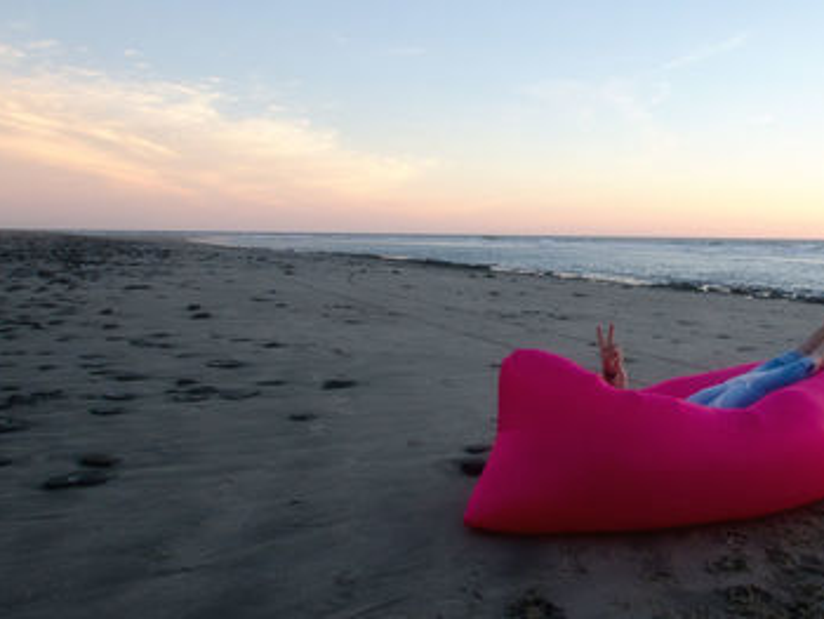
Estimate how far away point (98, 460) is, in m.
2.79
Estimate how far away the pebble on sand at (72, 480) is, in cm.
258.8
